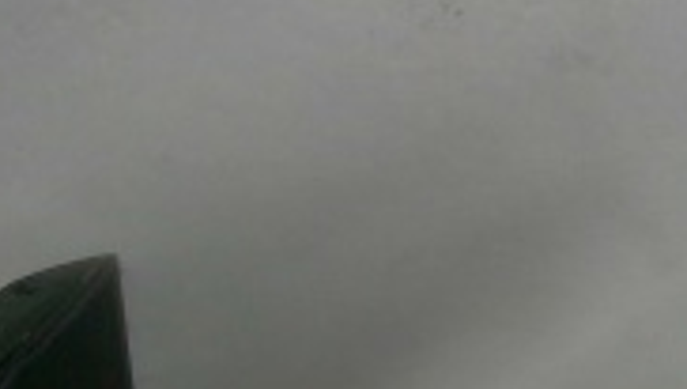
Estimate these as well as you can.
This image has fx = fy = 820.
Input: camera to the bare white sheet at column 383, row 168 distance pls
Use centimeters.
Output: 12.0 cm
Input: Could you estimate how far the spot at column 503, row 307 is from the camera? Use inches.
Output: 5.0 in
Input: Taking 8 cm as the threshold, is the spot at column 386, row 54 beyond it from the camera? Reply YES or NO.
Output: YES
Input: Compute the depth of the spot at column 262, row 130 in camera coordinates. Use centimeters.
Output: 11.7 cm
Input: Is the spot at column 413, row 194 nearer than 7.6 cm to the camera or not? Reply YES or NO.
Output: NO
